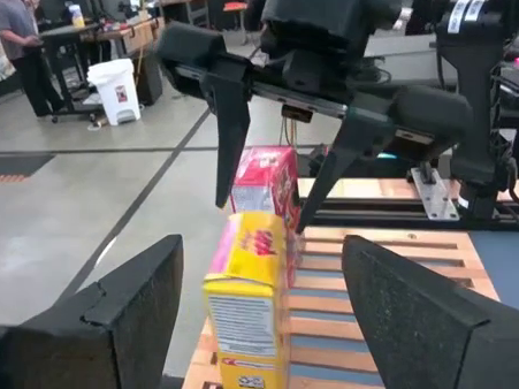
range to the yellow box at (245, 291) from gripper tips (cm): 10.1
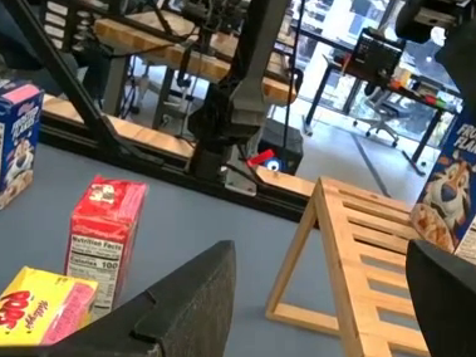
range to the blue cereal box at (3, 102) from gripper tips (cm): 41.7
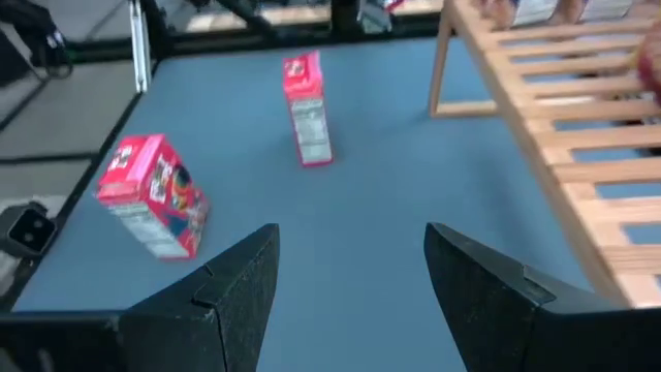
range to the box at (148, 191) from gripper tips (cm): 24.9
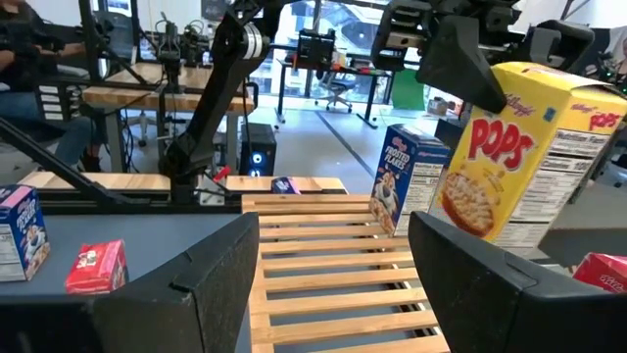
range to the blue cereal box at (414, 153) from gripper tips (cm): 26.3
